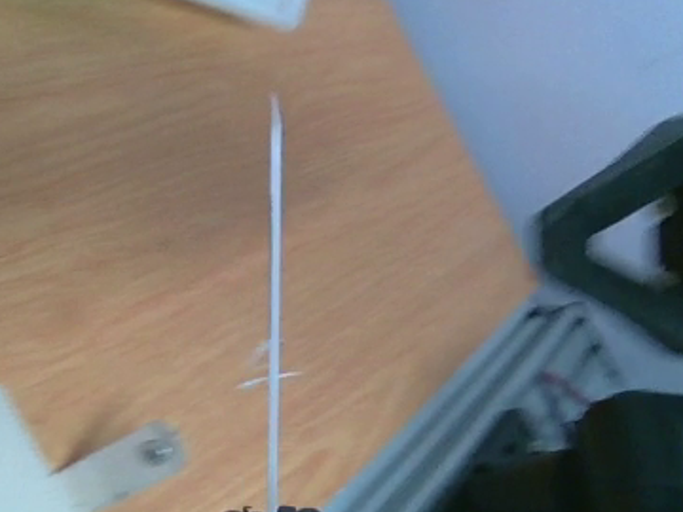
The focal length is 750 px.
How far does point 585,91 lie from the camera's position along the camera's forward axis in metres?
0.664

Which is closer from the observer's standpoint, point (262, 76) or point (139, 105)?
point (139, 105)

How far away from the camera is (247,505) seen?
33.7 centimetres

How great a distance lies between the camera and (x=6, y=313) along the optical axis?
28.2 centimetres

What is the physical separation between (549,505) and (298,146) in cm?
26.1

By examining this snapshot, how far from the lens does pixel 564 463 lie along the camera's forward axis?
0.414 m

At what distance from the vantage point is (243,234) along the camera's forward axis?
1.343ft

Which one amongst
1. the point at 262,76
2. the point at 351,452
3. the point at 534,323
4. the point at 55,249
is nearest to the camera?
the point at 55,249

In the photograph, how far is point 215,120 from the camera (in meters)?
0.430

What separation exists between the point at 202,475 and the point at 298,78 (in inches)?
11.64

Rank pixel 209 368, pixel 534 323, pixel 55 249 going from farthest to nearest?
pixel 534 323
pixel 209 368
pixel 55 249

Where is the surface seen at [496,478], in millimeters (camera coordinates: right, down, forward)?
(90, 132, 443)

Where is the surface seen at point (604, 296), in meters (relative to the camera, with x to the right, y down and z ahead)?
(0.059, 0.009, 0.174)

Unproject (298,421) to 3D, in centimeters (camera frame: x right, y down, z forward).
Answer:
(-2.3, 8.7, 38.4)

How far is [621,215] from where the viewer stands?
17.8cm

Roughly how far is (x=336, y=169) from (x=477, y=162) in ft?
0.799

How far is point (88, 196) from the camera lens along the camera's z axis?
336 mm

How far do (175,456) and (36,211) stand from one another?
124 mm

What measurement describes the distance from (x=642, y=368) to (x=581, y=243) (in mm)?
612

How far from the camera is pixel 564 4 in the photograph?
0.653 m

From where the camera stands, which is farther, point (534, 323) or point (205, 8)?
point (534, 323)

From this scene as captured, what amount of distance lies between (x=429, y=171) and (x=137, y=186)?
0.996 ft

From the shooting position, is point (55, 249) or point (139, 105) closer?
point (55, 249)
